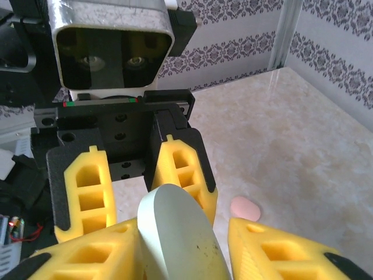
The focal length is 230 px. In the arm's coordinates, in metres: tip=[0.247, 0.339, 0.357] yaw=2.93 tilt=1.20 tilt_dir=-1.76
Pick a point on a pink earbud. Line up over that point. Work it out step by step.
Pink earbud: at (244, 208)
Going straight down, the gripper lands at: (188, 229)
Error right in the image ≈ 0.091 m
Error up in the image ≈ 0.166 m
Image right, in the arm's axes = (cos(yaw), sin(yaw)) = (cos(2.93), sin(2.93)) = (-0.978, 0.210)
Image up, in the arm's axes = (-sin(yaw), cos(yaw)) = (-0.210, -0.978)
Move = error right · image right + error up · image up = 0.091 · (-0.978, 0.210) + 0.166 · (-0.210, -0.978) = (-0.124, -0.143) m
Target = tip + move = (0.247, 0.339) + (-0.124, -0.143) = (0.123, 0.196) m
Length of the move = √((-0.124)² + (-0.143)²) = 0.189 m
Lined up to begin with (within 0.02 m)? 0.189 ≥ 0.02, so no
